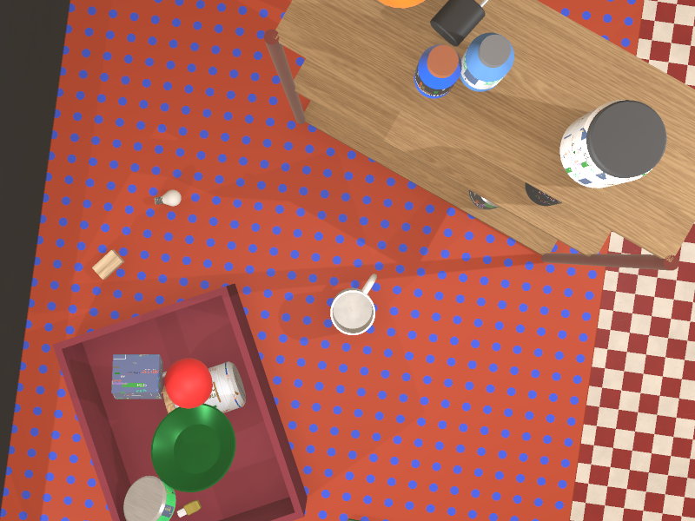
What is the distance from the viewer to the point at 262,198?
5.326 ft

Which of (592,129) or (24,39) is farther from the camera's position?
(24,39)

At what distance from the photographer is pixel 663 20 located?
227.7cm

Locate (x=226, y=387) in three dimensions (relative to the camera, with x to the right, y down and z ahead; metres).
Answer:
(-0.203, 0.213, 1.543)

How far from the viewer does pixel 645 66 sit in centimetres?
99.4

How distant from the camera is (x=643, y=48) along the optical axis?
2278 mm

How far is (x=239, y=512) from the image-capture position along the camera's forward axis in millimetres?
1627

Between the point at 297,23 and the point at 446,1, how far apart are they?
16.2cm

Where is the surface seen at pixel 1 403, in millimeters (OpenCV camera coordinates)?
(-669, 276, 1779)

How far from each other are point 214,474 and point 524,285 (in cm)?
62.4

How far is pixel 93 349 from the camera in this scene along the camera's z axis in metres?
1.624

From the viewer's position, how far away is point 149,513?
58.22 inches

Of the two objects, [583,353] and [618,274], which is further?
[618,274]

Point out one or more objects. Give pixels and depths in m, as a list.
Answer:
- bulb (168, 198): 1.595 m
- can (149, 500): 1.489 m

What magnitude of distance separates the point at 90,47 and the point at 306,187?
1.483 feet

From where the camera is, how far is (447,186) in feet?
5.290

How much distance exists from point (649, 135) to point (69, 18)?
1.116 meters

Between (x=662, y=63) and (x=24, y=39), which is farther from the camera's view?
(x=662, y=63)
